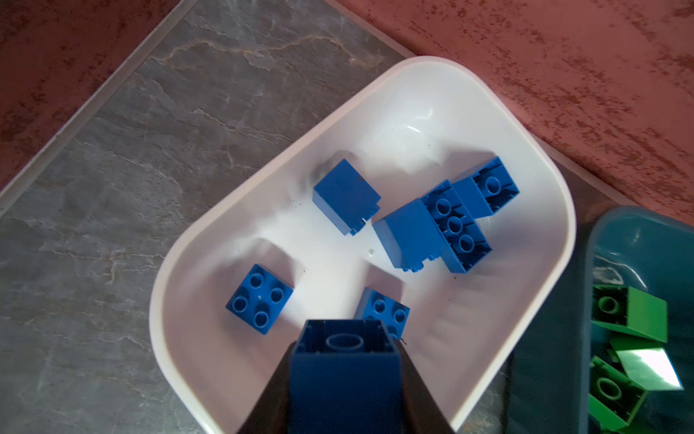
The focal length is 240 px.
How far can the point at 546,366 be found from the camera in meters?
0.167

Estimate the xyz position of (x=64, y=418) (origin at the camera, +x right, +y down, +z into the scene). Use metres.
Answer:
(-0.174, 0.118, 0.151)

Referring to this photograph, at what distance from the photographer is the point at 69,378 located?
15.5 centimetres

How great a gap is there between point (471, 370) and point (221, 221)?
161 millimetres

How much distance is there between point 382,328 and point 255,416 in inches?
1.89

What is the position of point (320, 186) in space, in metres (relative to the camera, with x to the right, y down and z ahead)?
(-0.017, -0.019, 0.170)

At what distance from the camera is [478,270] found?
0.665 feet

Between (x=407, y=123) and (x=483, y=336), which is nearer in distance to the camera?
(x=483, y=336)

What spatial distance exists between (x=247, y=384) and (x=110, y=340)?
10.1 cm

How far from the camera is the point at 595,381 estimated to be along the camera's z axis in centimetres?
20.0

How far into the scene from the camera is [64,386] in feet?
0.506

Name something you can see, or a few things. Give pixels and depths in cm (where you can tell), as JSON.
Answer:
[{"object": "white container", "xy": [375, 86], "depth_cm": 15.4}, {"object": "blue lego", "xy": [345, 375]}]

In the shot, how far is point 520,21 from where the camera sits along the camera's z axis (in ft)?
0.663

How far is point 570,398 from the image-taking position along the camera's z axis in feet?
0.478

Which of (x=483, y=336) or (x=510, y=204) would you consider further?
(x=510, y=204)

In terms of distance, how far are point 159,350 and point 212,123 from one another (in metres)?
0.157

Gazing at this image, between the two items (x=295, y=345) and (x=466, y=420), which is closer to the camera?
(x=295, y=345)

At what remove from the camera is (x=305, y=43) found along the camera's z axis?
22.8cm
